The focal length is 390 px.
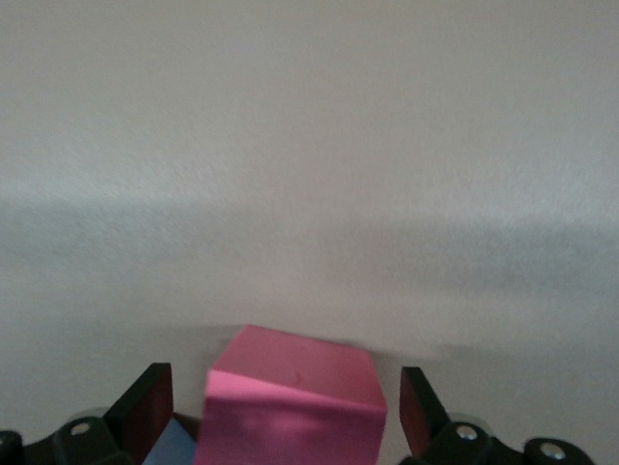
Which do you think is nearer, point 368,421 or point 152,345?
point 368,421

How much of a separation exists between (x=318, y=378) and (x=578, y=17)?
0.634 ft

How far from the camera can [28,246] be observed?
7.54 inches

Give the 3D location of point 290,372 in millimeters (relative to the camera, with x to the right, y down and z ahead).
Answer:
(-7, 50, 140)

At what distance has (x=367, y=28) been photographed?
180 millimetres

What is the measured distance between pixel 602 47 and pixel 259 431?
0.706ft

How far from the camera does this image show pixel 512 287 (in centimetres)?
17.9

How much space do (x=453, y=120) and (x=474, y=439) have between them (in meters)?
0.134

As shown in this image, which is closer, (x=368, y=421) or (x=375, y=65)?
(x=368, y=421)

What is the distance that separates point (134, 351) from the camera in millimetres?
189

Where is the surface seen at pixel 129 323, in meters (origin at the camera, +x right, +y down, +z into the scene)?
(-0.088, 0.045, 0.189)

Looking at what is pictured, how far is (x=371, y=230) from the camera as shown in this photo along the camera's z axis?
182mm

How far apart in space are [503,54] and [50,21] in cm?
21.5

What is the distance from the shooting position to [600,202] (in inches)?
6.92

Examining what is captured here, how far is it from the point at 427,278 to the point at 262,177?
9.1cm

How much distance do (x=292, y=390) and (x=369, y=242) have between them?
0.081 meters

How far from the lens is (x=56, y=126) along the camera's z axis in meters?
0.189

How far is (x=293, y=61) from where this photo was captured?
0.182m

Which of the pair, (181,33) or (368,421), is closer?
(368,421)

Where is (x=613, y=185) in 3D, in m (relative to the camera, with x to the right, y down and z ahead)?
(0.138, -0.021, 0.175)

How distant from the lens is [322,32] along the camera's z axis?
0.181 meters
